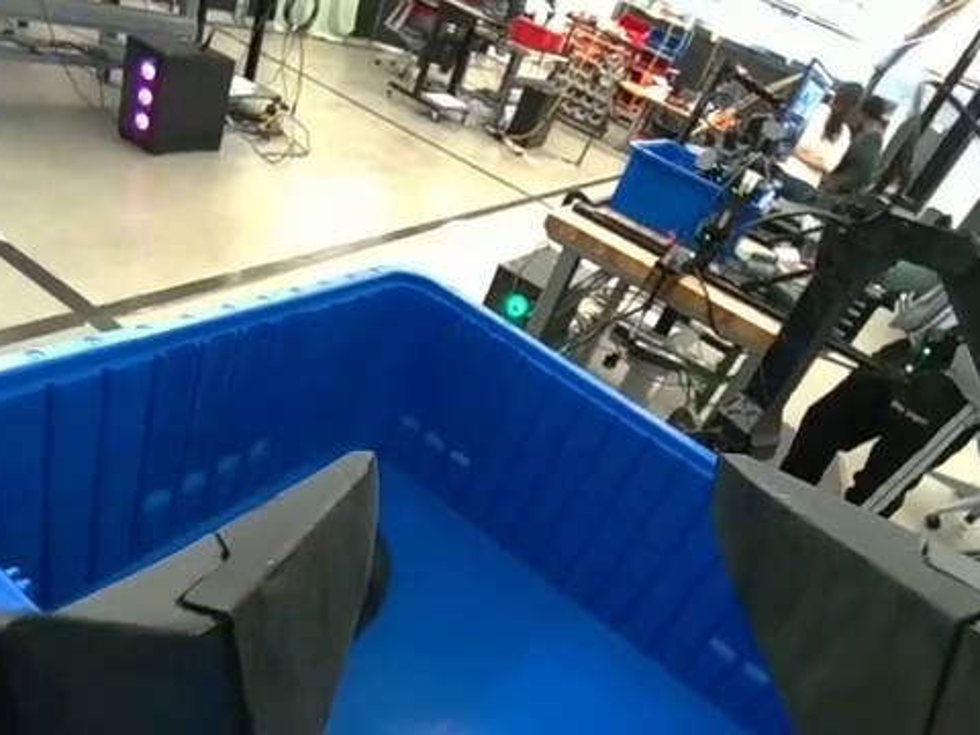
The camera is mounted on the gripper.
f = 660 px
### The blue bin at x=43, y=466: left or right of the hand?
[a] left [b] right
a

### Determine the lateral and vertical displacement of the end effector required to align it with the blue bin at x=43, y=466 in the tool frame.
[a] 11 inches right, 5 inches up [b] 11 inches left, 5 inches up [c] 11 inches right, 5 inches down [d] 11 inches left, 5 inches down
d

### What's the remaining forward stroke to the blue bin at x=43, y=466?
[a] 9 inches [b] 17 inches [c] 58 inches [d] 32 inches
a

